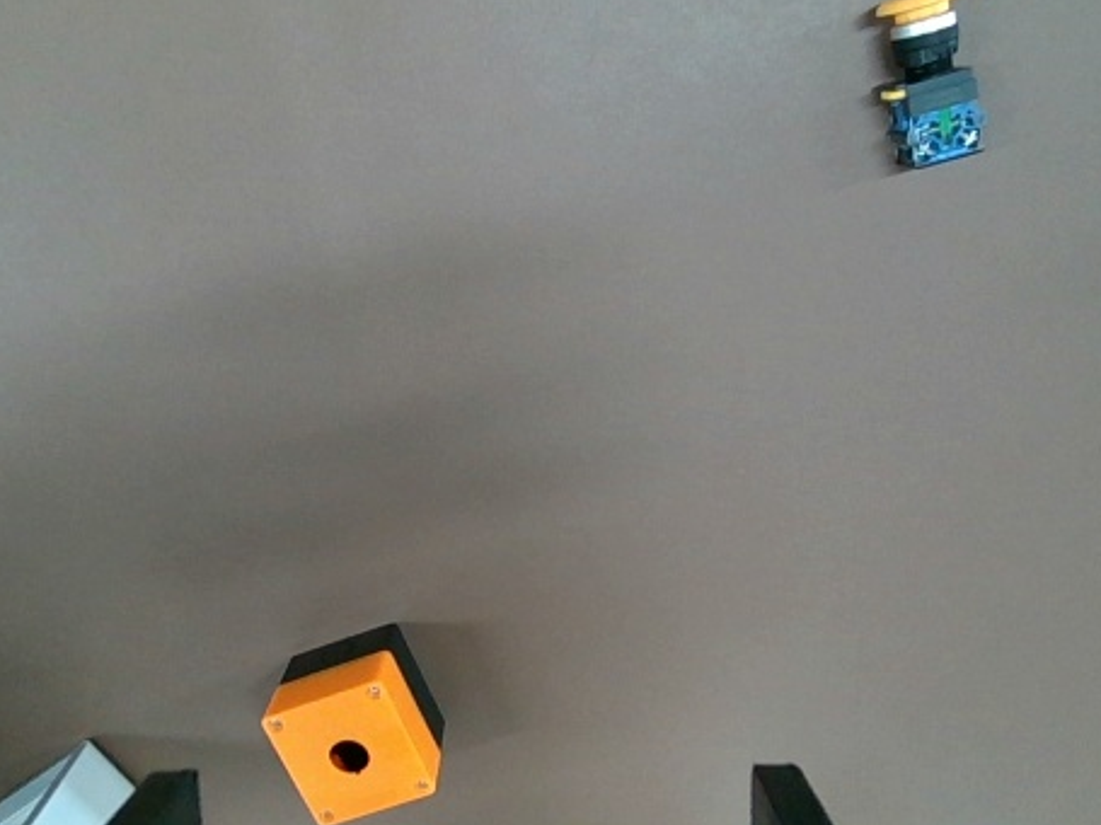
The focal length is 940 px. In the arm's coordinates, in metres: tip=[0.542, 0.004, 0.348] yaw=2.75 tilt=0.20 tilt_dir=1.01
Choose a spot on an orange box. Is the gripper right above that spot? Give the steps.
Orange box: pixel (352, 719)
Spot straight below the gripper: (531, 354)
Error right in the picture: about -0.097 m
Error up in the picture: about -0.186 m
Picture right, in the arm's axes = (cos(yaw), sin(yaw)) = (cos(2.75), sin(2.75)) = (-0.924, 0.382)
Picture up, in the arm's axes = (-sin(yaw), cos(yaw)) = (-0.382, -0.924)
Move = error right * picture right + error up * picture up = -0.097 * (-0.924, 0.382) + (-0.186) * (-0.382, -0.924) = (0.161, 0.135) m
Target = tip + move = (0.542, 0.004) + (0.161, 0.135) = (0.703, 0.139) m
Distance to move = sqrt(0.161^2 + 0.135^2) = 0.210 m
Lined up (within 0.02 m)? 0.210 >= 0.02, so no
